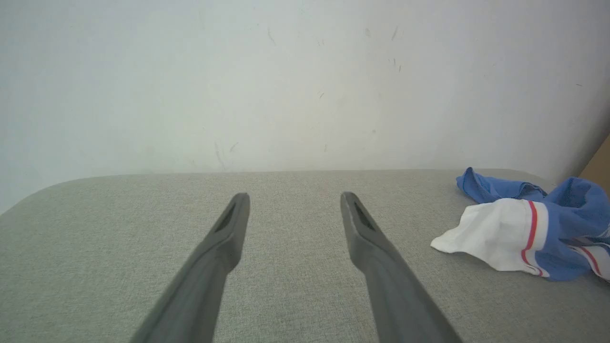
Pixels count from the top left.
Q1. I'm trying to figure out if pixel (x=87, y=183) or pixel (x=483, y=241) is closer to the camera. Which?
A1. pixel (x=483, y=241)

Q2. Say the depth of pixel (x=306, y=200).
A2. 13.5 inches

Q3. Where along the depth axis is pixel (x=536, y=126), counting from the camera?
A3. 28.0 inches

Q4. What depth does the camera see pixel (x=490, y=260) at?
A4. 9.8 inches

